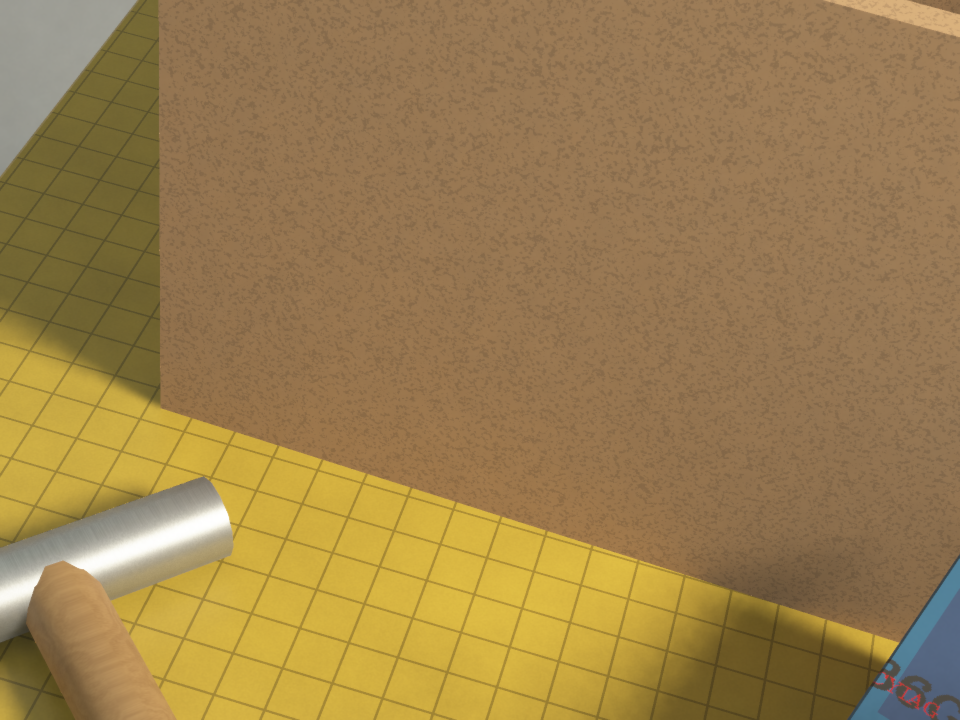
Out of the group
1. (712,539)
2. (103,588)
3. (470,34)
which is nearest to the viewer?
(470,34)

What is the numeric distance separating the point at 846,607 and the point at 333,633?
0.17 meters

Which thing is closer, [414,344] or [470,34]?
[470,34]

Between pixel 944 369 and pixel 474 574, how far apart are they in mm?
167

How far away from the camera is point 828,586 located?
0.56 metres

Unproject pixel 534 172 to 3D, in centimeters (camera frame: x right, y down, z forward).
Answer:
(1.5, -5.2, 48.8)

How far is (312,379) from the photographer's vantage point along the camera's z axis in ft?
1.87

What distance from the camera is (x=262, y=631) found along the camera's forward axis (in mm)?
542

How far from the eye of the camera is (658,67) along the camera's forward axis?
45.4 cm

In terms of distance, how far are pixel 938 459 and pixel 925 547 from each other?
0.04 metres

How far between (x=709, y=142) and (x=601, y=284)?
6.2cm

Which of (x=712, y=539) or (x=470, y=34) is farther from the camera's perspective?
(x=712, y=539)

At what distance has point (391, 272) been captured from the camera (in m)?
0.53

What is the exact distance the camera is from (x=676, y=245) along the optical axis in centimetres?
49.1

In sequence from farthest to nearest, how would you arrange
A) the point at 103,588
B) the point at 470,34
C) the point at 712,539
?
the point at 712,539, the point at 103,588, the point at 470,34

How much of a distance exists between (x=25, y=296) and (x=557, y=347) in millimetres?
215

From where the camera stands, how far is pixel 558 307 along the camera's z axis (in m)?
0.52

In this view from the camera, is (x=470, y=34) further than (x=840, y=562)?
No

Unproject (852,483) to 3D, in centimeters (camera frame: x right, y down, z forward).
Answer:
(11.3, 3.7, 53.0)

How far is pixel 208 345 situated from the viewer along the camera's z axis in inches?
22.63

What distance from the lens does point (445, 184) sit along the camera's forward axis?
0.50 meters

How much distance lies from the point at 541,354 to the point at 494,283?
2.9 centimetres

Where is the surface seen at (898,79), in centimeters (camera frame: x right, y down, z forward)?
(10.4, -7.0, 43.6)
